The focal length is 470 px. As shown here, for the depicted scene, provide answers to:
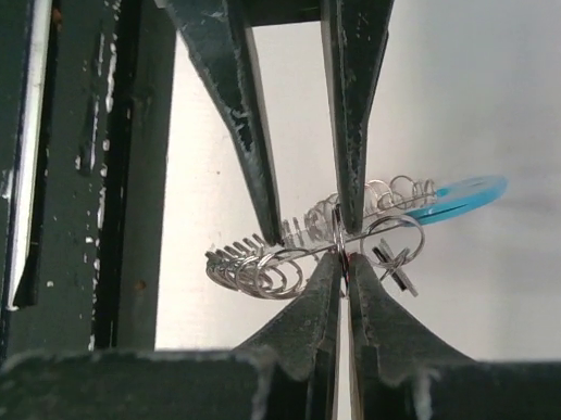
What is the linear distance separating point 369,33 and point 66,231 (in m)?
0.284

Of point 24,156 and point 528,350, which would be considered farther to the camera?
point 24,156

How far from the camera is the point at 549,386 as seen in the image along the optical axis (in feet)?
0.098

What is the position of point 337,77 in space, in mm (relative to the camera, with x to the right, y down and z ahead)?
(15, -35, 121)

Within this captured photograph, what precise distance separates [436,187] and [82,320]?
0.832ft

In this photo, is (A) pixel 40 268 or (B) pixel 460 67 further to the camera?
(A) pixel 40 268

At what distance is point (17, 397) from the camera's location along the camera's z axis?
0.035 meters

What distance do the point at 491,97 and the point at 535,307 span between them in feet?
0.480

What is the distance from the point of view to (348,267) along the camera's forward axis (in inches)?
5.05

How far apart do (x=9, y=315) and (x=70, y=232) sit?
0.068 m

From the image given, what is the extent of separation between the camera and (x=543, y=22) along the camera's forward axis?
30.2 cm

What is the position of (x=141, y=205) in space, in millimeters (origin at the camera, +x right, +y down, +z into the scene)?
(-95, -3, 346)

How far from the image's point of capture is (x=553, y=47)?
0.300 meters

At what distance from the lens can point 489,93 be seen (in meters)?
0.304

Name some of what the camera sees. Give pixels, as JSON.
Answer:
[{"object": "keyring", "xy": [267, 265]}]

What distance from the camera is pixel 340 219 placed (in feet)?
0.476

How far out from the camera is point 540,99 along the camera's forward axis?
0.980ft

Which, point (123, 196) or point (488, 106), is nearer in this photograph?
point (488, 106)
